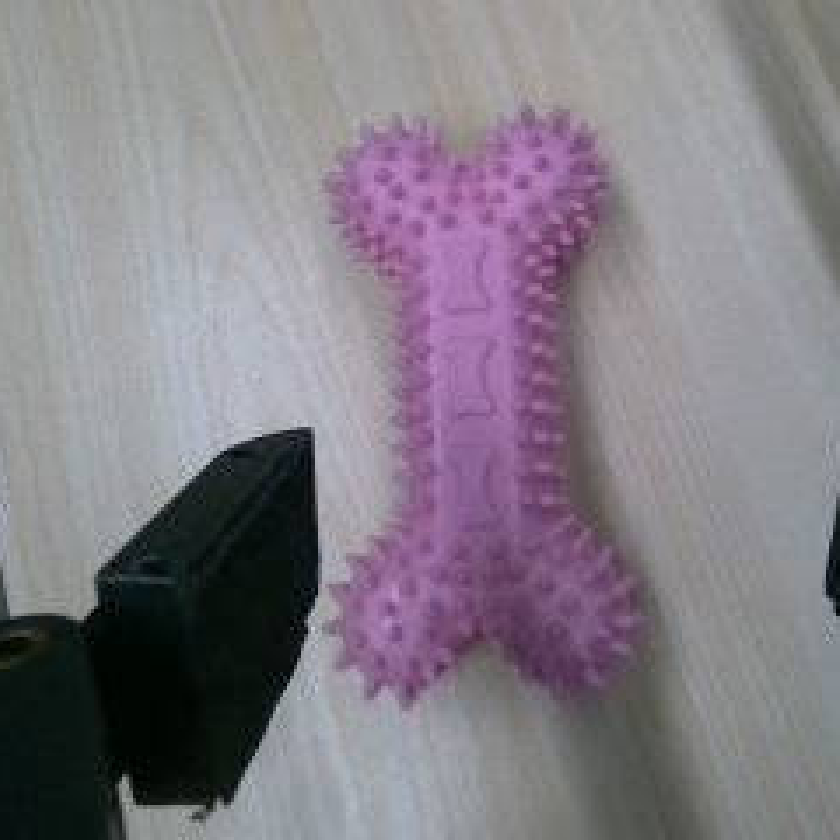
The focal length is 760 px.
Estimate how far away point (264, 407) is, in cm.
17.5
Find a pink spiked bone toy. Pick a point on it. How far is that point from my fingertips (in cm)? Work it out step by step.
Where the fingertips would meet: pixel (559, 464), depth ≈ 11.2 cm
Pink spiked bone toy: pixel (467, 225), depth ≈ 15.2 cm
Forward = object depth - fingertip depth = 15.2 - 11.2 = 4.0 cm
Right of the fingertips ≈ -1.5 cm
Down from the fingertips ≈ -4.5 cm
Distance = sqrt(forward^2 + right^2 + down^2) = sqrt(4.0^2 + (-1.5)^2 + (-4.5)^2) = 6.2 cm
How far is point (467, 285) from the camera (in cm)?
14.9
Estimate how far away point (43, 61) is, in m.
0.198
